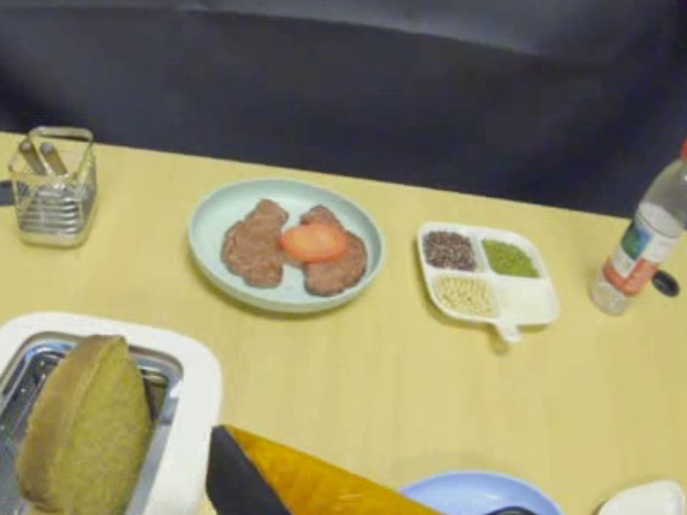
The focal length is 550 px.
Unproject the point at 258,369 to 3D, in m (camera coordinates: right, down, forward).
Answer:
(-0.066, 0.108, 0.458)

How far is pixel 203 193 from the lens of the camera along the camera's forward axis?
646 mm

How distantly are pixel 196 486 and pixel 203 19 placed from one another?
0.69 metres

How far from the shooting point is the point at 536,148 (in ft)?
2.87

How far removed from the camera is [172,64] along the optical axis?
2.366 ft

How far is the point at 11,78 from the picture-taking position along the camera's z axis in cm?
68.7

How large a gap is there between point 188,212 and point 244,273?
0.14 metres

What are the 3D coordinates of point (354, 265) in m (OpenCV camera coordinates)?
(0.012, 0.009, 0.569)

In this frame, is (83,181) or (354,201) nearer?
(83,181)

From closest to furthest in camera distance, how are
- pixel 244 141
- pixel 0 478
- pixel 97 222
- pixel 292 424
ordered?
pixel 0 478, pixel 292 424, pixel 97 222, pixel 244 141

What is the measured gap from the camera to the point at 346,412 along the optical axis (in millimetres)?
445

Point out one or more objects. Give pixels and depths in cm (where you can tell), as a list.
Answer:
- pale green plate (213,217): 58.4 cm
- wire rack (55,186)
- white toaster (179,390): 23.9 cm
- blue plate (483,493): 37.9 cm

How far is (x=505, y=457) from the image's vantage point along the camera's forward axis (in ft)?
1.44

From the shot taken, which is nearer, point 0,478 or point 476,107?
point 0,478

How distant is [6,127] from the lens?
746mm

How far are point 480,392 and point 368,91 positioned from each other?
510 mm

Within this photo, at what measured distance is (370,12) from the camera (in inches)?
28.05

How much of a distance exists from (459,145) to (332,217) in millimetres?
343
